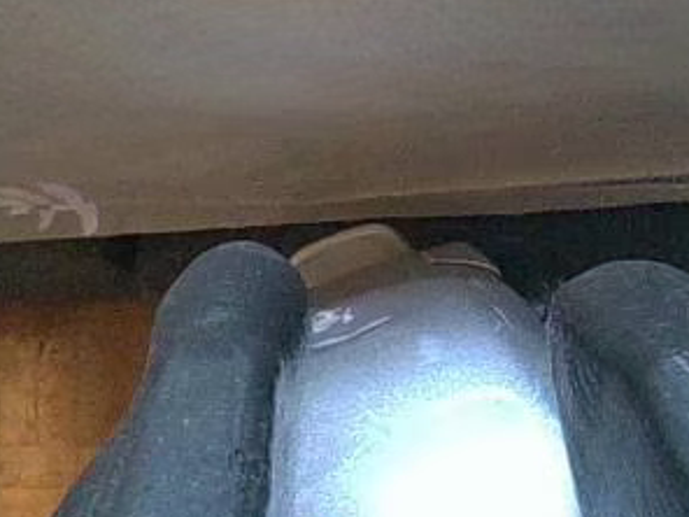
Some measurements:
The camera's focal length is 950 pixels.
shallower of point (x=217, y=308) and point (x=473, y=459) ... point (x=217, y=308)
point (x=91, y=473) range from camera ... 0.067 metres
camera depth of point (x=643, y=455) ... 0.070 metres
